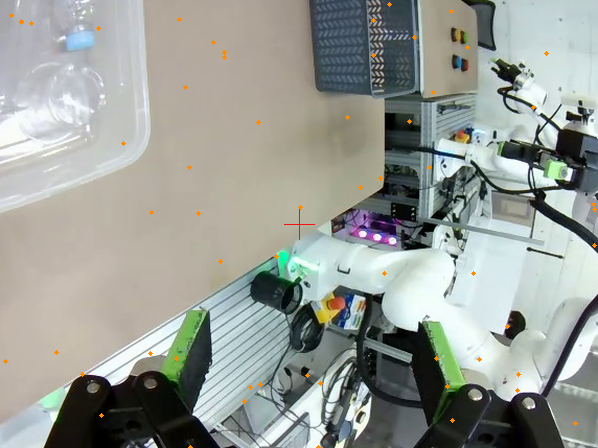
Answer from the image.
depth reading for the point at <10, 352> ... 34.9 cm
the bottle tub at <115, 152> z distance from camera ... 42.8 cm
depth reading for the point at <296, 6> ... 61.9 cm
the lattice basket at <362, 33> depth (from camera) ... 59.7 cm
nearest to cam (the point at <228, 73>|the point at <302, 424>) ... the point at <228, 73>
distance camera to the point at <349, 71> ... 64.5 cm
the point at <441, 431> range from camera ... 7.8 cm
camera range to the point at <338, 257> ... 91.0 cm
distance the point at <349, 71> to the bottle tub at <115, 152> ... 42.9 cm
